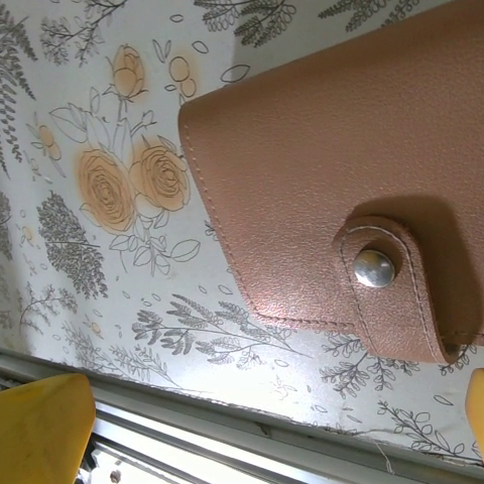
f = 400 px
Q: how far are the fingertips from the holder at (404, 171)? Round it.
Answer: roughly 6 centimetres
